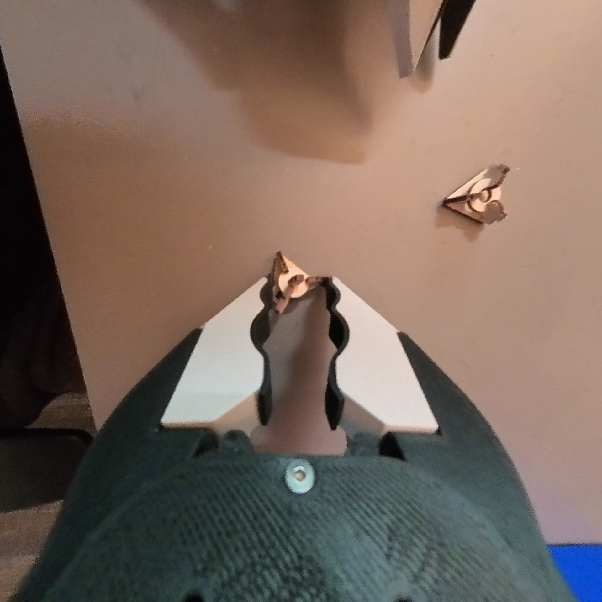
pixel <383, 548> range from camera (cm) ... 4.1
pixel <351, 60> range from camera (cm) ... 13.2
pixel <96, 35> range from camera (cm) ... 12.5
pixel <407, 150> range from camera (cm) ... 14.3
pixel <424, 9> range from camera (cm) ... 9.1
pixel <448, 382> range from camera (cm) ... 7.4
